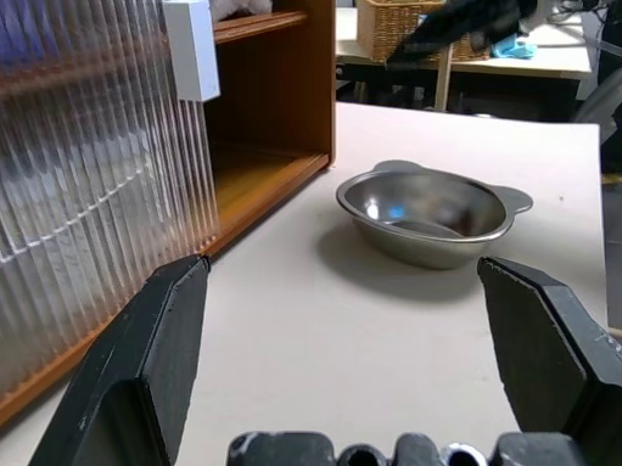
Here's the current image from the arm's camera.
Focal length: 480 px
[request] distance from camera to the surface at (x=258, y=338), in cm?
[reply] 29.6 cm
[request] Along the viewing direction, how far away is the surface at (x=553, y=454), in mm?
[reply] 60 mm
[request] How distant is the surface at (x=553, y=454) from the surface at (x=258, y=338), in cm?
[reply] 24.7 cm
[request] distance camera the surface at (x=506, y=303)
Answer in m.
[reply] 0.097 m
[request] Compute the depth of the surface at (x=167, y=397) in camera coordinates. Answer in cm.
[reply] 7.6 cm
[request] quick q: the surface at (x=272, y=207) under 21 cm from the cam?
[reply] no
